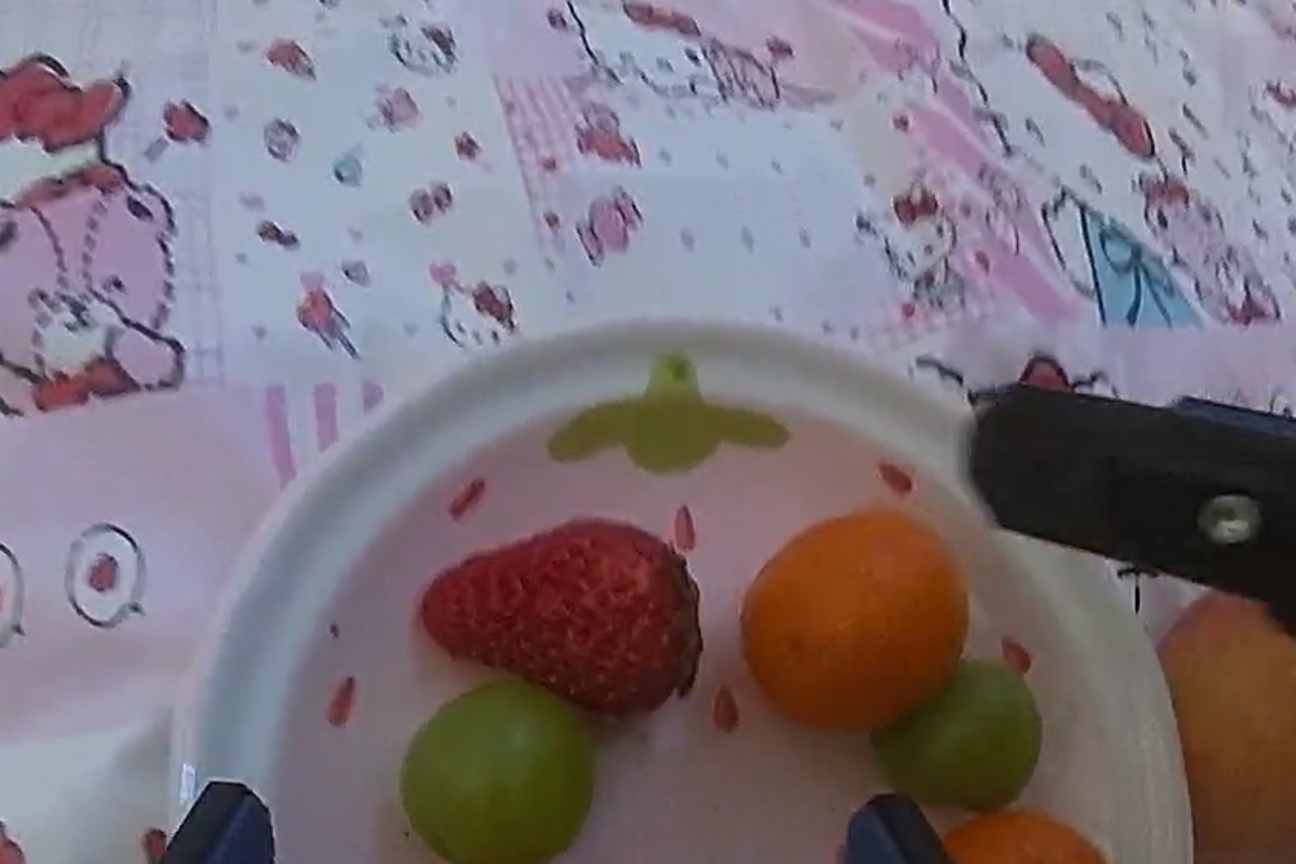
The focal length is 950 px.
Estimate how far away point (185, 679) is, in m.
0.154
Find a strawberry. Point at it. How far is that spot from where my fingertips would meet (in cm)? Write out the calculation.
Where the fingertips would meet: at (554, 803), depth ≈ 13.1 cm
Strawberry: at (588, 607), depth ≈ 15.9 cm
Ahead = object depth - fingertip depth = 15.9 - 13.1 = 2.8 cm
Right of the fingertips ≈ 0.6 cm
Down from the fingertips ≈ -2.6 cm
Distance = √(ahead² + right² + down²) = √(2.8² + 0.6² + (-2.6)²) = 3.9 cm
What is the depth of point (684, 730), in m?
0.183
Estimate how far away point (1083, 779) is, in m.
0.183
